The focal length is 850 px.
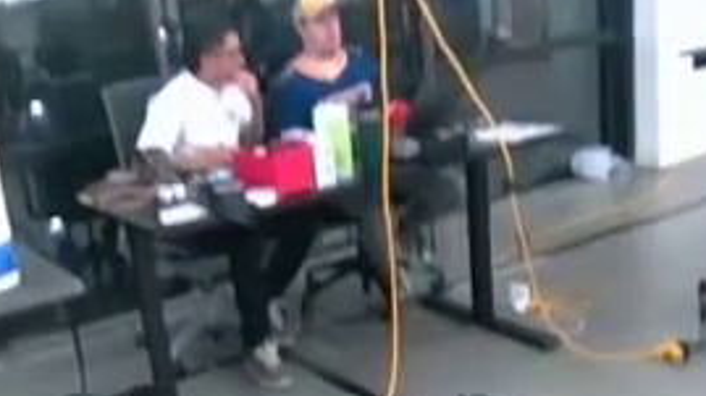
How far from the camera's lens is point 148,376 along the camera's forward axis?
3311 millimetres

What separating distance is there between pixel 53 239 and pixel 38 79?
757mm

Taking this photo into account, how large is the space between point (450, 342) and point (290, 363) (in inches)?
26.09

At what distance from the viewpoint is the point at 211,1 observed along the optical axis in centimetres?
393.0

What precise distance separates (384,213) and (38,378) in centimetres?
161.2

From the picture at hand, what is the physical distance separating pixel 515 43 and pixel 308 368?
8.151 ft

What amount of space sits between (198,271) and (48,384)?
0.84 m

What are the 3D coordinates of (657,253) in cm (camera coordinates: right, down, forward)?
(142.8, 27.9, 434.4)

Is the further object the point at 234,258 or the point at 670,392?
the point at 234,258

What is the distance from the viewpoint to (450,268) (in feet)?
13.47

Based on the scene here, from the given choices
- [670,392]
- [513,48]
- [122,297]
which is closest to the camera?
[670,392]

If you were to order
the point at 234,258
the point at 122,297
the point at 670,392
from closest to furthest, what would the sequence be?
1. the point at 670,392
2. the point at 234,258
3. the point at 122,297

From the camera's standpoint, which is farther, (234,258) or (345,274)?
(345,274)

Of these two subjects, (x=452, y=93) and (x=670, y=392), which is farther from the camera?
(x=452, y=93)

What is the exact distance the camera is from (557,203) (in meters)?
5.10

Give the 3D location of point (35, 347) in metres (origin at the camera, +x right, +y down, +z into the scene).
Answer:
(-1.475, 0.691, 3.748)

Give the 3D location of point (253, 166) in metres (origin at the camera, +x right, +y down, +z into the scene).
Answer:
(-0.325, -0.098, 2.727)

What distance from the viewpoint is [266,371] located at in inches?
130.33

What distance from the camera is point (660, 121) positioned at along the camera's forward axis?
5317 mm

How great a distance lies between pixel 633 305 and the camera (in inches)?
146.44

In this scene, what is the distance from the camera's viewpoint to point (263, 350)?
3357 millimetres

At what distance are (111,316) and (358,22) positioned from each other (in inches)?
72.94

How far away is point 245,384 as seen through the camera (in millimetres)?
3302
